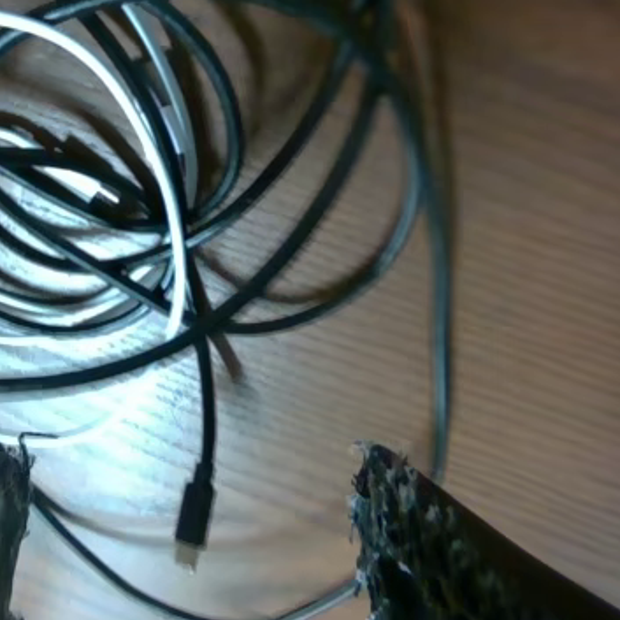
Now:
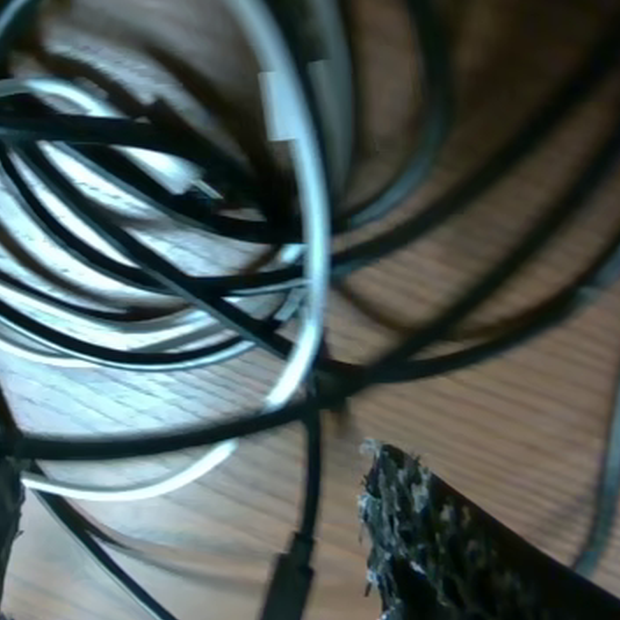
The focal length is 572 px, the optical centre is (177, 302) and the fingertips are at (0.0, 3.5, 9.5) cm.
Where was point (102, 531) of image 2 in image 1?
[57, 503]
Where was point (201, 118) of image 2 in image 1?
[101, 149]
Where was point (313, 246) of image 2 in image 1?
[171, 223]
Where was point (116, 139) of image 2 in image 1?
[37, 161]
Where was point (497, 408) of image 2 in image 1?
[347, 358]
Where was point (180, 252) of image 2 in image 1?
[94, 247]
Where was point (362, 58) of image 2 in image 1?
[204, 102]
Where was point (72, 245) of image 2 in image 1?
[16, 246]
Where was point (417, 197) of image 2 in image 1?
[234, 189]
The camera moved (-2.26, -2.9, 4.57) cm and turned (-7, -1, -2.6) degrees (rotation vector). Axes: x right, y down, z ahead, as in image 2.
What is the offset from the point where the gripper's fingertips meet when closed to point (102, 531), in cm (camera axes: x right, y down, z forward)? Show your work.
Same point in image 1: (57, 503)
Lens distortion: small
Without the rotation = (57, 503) rotated by (7, 1, 2.6) degrees = (64, 422)
Parallax in y = 422 − 531 = -109 px
Pixels from centre = 422 − 302 = 120 px
Depth = (focal length × move down − pixels from centre × move ahead) ÷ parallax = (572 × (-2.9) − 120 × 4.57) ÷ (-109) = (-1658.8 − 548.4) ÷ (-109) = -2207.2 ÷ (-109) = 20.2 cm
Right of the camera = (x − centre x) × depth ÷ focal length = (102 − 177) × 20.2 ÷ 572 = -2.6 cm
Down from the camera = (y − centre y) × depth ÷ focal length = (531 − 302) × 20.2 ÷ 572 = 8.1 cm
From the fingertips = (right, down, depth) − fingertips = (-2.6, 8.1, 20.2) − (0.0, 3.5, 9.5) = (-2.6, 4.6, 10.7) cm
Between the fingers? no
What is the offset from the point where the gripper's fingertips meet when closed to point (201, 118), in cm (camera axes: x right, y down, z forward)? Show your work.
Same point in image 1: (101, 149)
Lens distortion: small
Without the rotation = (101, 149) rotated by (7, 1, 2.6) degrees = (117, 68)
Parallax in x = 117 − 201 = -84 px
Pixels from centre = 117 − 177 = -60 px
Depth = (focal length × move right − pixels from centre × move ahead) ÷ parallax = (572 × (-2.26) − (-60) × 4.57) ÷ (-84) = (-1292.72 − (-274.2)) ÷ (-84) = -1018.52 ÷ (-84) = 12.1 cm
Right of the camera = (x − centre x) × depth ÷ focal length = (201 − 177) × 12.1 ÷ 572 = 0.5 cm
Down from the camera = (y − centre y) × depth ÷ focal length = (118 − 302) × 12.1 ÷ 572 = -3.9 cm
From the fingertips = (right, down, depth) − fingertips = (0.5, -3.9, 12.1) − (0.0, 3.5, 9.5) = (0.5, -7.4, 2.6) cm
Between the fingers? no
